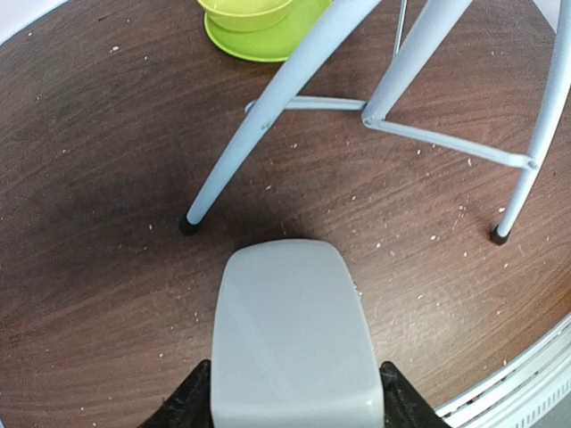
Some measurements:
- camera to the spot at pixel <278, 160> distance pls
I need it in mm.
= 282
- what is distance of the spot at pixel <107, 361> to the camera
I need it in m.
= 0.25
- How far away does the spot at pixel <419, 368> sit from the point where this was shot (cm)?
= 27
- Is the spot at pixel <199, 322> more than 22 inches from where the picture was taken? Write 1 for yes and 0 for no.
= 0
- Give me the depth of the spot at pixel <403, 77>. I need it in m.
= 0.18
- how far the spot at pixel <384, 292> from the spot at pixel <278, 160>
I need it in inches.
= 6
